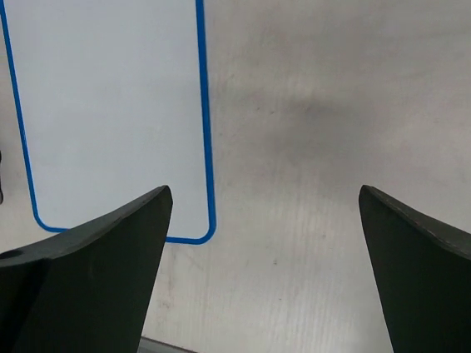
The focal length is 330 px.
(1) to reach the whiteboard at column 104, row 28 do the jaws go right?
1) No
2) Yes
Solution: 1)
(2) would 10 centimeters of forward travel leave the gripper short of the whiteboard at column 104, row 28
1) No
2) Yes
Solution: 2)
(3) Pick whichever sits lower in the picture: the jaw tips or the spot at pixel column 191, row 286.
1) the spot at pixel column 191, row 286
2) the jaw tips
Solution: 1)
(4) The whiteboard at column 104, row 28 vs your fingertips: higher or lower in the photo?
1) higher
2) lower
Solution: 1)
